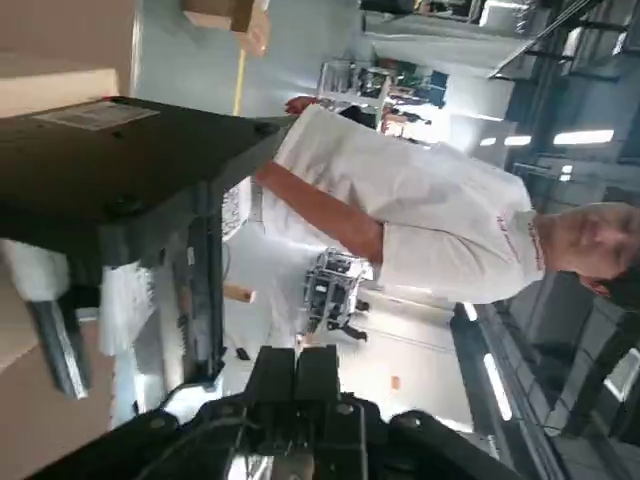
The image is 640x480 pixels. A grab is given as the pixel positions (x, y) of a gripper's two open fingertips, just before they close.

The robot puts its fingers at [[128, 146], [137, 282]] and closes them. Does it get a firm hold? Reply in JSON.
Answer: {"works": true}

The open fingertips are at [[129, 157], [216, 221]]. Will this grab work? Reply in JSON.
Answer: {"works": false, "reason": "blocked"}

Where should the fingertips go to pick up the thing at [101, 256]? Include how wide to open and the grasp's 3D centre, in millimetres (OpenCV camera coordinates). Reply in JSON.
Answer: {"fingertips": [[186, 154], [188, 231]], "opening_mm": 45, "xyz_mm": [-73, -26, 207]}

